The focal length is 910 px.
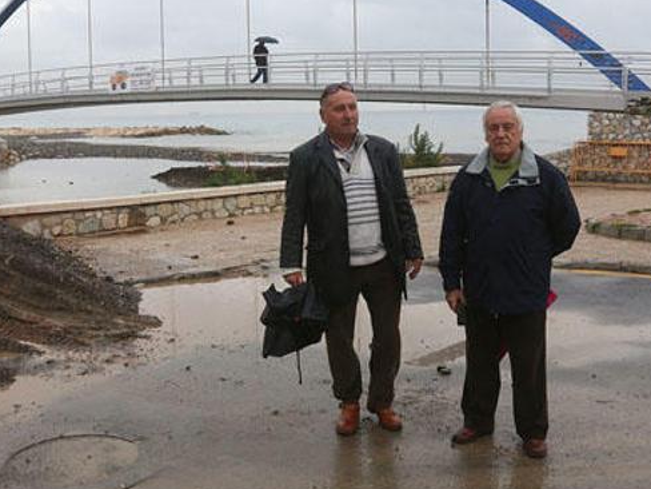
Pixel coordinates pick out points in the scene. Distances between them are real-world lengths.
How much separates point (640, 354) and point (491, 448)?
6.71 ft

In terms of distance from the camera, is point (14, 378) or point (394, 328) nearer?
point (394, 328)

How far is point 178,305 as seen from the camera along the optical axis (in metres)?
7.74

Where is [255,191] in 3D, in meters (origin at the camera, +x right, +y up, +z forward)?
(-1.14, 0.86, 14.78)

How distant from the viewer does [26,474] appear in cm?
402

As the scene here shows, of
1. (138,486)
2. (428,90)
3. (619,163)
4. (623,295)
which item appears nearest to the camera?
(138,486)

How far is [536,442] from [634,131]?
60.5 feet

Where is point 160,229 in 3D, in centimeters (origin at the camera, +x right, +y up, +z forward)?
(-235, 22, 1301)

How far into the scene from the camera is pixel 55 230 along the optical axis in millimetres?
11832

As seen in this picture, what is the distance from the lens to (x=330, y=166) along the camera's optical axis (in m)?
4.32

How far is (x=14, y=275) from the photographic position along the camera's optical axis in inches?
309

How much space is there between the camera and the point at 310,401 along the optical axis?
5.01 meters

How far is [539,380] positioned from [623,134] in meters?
18.4

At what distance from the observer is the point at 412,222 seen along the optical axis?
14.7 ft

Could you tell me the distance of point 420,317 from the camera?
7.14 meters

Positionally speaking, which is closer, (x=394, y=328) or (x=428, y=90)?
(x=394, y=328)

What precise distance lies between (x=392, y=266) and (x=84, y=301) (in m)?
3.90

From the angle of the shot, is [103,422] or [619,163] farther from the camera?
[619,163]

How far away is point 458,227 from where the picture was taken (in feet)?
14.1

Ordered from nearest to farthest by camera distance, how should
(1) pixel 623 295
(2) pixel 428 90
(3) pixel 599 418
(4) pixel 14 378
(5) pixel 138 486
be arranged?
1. (5) pixel 138 486
2. (3) pixel 599 418
3. (4) pixel 14 378
4. (1) pixel 623 295
5. (2) pixel 428 90

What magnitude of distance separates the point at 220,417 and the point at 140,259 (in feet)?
18.2

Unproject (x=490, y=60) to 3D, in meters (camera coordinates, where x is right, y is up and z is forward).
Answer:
(4.91, 5.47, 26.86)

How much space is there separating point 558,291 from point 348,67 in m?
23.7
